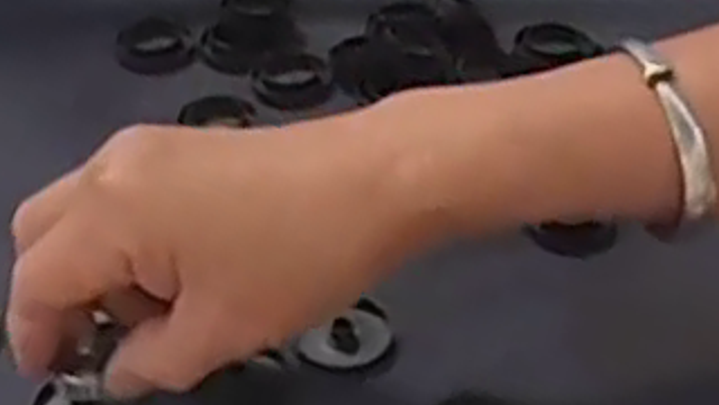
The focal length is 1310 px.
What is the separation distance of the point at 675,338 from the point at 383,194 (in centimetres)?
13.7

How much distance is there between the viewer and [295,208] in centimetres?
35.2

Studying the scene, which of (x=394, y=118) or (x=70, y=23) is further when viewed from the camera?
(x=70, y=23)

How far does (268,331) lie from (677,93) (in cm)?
13.1

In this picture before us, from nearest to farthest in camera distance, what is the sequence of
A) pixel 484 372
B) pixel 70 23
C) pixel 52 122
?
pixel 484 372
pixel 52 122
pixel 70 23

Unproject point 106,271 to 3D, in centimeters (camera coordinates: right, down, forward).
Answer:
(-6.8, 1.8, 35.3)

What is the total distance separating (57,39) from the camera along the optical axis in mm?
582

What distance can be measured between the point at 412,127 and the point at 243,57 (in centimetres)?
21.3

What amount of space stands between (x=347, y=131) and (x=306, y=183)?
0.02 metres

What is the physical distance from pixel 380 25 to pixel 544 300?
164mm

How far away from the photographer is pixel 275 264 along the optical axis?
1.157 ft

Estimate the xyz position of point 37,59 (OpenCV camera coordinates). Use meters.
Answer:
(-0.140, -0.062, 0.571)

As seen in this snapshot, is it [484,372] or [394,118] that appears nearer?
[394,118]

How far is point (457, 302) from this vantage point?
0.45m

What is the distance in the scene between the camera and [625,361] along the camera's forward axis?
42.9 centimetres

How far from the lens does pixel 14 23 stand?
593 millimetres

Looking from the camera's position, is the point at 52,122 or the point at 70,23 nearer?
the point at 52,122

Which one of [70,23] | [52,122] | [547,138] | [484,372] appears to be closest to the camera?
[547,138]

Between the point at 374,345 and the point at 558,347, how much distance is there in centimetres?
6.2

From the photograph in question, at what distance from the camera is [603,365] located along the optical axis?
1.399 ft

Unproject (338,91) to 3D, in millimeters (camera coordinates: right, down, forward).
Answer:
(-9, -47, 548)

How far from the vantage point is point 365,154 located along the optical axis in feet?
1.18

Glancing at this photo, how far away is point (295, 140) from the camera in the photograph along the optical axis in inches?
14.28
